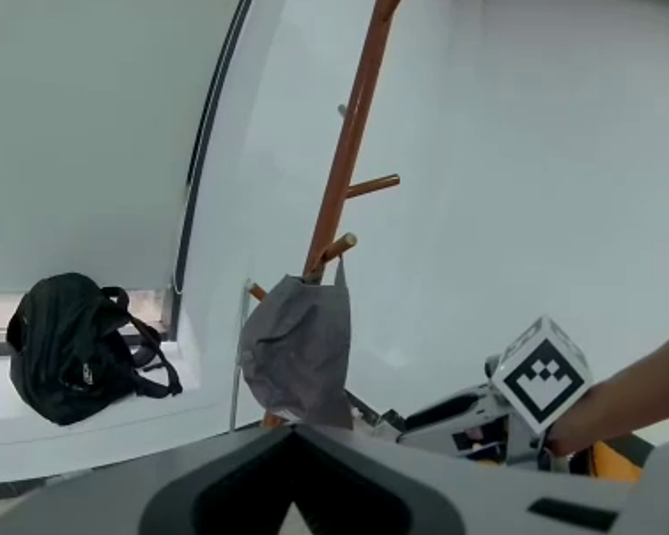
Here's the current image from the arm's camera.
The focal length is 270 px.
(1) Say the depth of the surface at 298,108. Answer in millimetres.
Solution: 681
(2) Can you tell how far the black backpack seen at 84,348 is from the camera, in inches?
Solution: 14.8
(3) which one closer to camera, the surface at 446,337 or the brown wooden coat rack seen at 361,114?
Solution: brown wooden coat rack seen at 361,114
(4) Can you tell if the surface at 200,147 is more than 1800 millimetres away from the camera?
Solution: No.
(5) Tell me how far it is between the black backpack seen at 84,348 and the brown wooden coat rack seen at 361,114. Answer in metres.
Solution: 0.650
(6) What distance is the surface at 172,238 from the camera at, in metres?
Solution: 0.751
